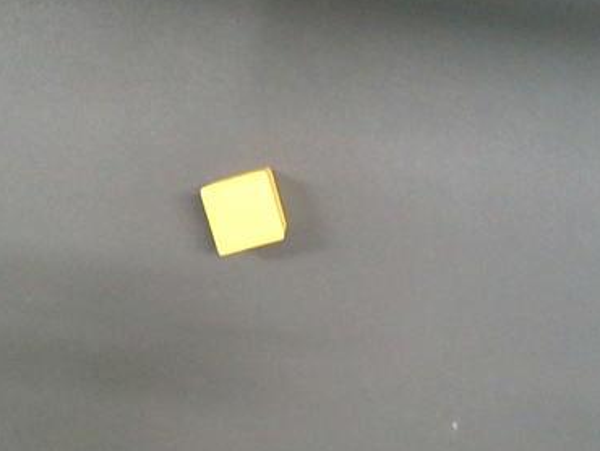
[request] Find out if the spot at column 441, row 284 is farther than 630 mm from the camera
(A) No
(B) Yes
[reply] A
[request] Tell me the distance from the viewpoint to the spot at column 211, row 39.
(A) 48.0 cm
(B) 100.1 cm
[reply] A
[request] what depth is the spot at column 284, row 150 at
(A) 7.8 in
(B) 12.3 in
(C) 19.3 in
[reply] C
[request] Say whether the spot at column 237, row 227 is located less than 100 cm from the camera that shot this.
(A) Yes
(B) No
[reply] A
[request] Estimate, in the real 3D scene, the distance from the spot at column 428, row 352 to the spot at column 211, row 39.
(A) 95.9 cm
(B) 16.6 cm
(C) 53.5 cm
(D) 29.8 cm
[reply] D
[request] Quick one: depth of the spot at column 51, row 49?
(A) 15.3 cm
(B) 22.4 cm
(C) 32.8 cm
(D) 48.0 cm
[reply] D
